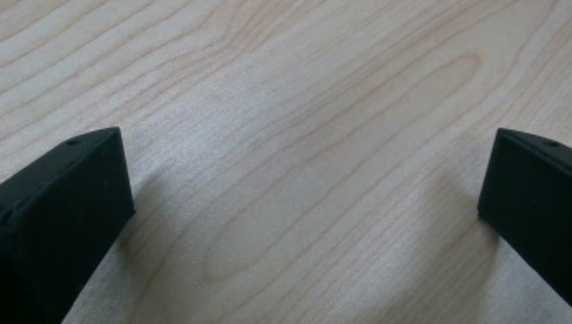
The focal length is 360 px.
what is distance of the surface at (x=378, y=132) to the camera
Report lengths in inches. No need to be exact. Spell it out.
Five inches
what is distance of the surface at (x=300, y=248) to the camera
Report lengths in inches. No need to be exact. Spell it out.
Four inches
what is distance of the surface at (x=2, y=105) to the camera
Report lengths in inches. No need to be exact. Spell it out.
Four inches
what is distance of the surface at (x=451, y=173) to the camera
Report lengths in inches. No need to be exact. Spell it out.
Four inches
